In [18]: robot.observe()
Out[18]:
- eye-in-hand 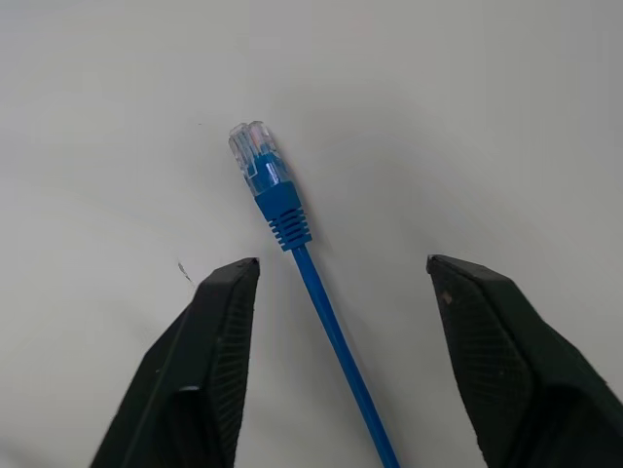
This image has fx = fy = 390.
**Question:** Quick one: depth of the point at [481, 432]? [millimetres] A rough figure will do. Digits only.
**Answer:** 73

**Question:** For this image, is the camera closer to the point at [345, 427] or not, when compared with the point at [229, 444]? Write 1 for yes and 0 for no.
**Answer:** 0

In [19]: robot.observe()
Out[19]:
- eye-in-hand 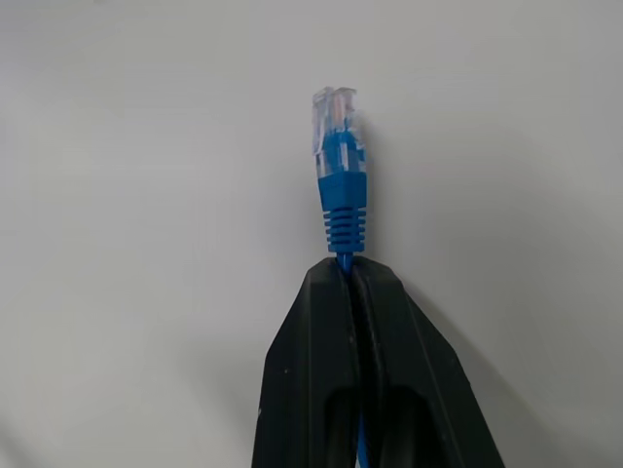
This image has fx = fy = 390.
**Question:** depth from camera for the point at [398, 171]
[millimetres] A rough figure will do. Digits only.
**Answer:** 98

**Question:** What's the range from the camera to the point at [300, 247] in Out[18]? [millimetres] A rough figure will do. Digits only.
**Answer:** 118

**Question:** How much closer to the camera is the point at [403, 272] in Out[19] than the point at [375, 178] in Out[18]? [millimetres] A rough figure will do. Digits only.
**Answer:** 33

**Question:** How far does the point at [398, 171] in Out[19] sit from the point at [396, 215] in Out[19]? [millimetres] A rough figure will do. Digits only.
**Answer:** 11

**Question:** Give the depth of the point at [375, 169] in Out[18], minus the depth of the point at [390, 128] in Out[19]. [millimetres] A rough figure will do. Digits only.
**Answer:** 30

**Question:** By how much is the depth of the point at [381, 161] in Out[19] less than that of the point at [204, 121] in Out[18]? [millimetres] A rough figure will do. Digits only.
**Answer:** 29

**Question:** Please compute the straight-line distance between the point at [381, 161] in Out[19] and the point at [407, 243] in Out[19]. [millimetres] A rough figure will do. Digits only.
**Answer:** 22

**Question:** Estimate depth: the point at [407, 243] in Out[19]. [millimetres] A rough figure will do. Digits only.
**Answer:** 97

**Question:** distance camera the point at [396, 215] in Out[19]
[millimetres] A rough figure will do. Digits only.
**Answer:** 98

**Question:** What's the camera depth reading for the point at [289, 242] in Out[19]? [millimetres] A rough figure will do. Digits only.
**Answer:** 104

